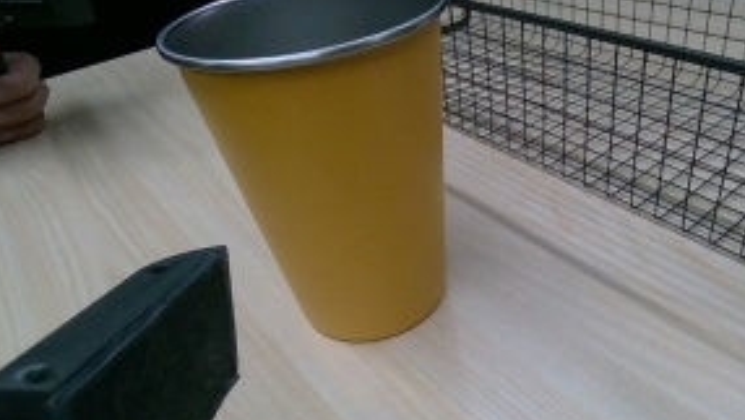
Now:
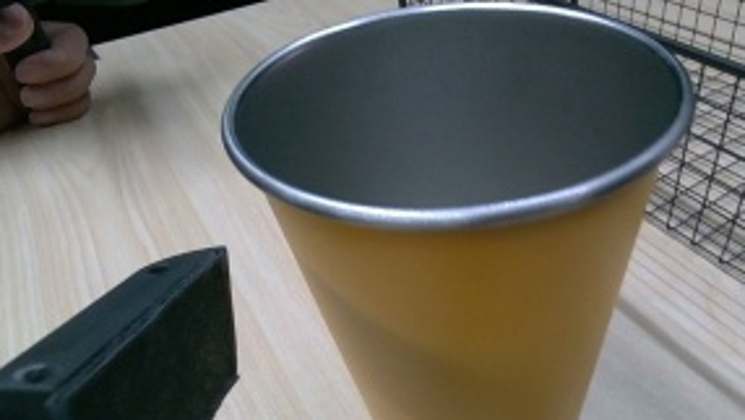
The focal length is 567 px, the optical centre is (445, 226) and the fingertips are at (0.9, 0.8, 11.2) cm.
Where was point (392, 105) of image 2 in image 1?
[283, 52]
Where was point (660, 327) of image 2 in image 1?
[515, 222]
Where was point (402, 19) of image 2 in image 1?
out of view
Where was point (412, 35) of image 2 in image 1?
[292, 1]
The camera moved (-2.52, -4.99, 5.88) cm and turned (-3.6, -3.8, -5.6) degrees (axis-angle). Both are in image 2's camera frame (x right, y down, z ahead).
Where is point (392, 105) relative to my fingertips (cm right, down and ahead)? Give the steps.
In image 1: (283, 52)
Lens distortion: small
Without the rotation = (283, 52) rotated by (3.6, 3.8, 5.6) degrees = (339, 2)
Shift in y = 2 − 105 = -103 px
Pixels from centre = 2 − 226 = -224 px
Depth = (focal length × move down − pixels from centre × move ahead) ÷ shift = (567 × (-4.99) − (-224) × 5.88) ÷ (-103) = (-2829.33 − (-1317.12)) ÷ (-103) = -1512.21 ÷ (-103) = 14.7 cm
Right of the camera = (x − centre x) × depth ÷ focal length = (392 − 445) × 14.7 ÷ 567 = -1.4 cm
Down from the camera = (y − centre y) × depth ÷ focal length = (105 − 226) × 14.7 ÷ 567 = -3.1 cm
From the fingertips = (right, down, depth) − fingertips = (-1.4, -3.1, 14.7) − (0.9, 0.8, 11.2) = (-2.3, -3.9, 3.5) cm
Between the fingers? no
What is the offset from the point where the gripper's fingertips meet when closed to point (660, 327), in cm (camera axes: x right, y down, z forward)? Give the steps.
In image 1: (515, 222)
Lens distortion: small
Without the rotation = (515, 222) rotated by (3.6, 3.8, 5.6) degrees = (555, 195)
Shift in y = 195 − 327 = -132 px
Pixels from centre = 195 − 226 = -31 px
Depth = (focal length × move down − pixels from centre × move ahead) ÷ shift = (567 × (-4.99) − (-31) × 5.88) ÷ (-132) = (-2829.33 − (-182.28)) ÷ (-132) = -2647.05 ÷ (-132) = 20.1 cm
Right of the camera = (x − centre x) × depth ÷ focal length = (660 − 445) × 20.1 ÷ 567 = 7.6 cm
Down from the camera = (y − centre y) × depth ÷ focal length = (327 − 226) × 20.1 ÷ 567 = 3.6 cm
From the fingertips = (right, down, depth) − fingertips = (7.6, 3.6, 20.1) − (0.9, 0.8, 11.2) = (6.7, 2.8, 8.9) cm
Between the fingers? no
